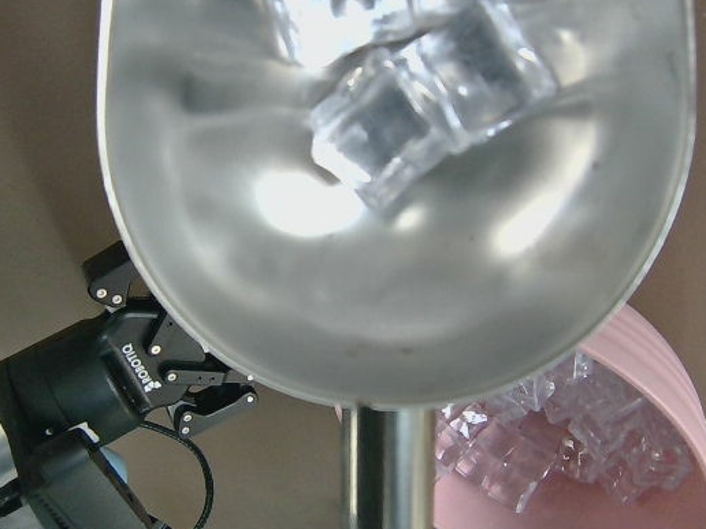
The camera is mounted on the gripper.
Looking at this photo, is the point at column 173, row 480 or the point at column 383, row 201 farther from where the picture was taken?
point at column 173, row 480

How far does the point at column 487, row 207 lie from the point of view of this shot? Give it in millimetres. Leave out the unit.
135

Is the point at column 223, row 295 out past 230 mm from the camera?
no

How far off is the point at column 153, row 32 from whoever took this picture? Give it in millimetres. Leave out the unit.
117

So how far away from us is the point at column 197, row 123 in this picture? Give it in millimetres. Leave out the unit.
125

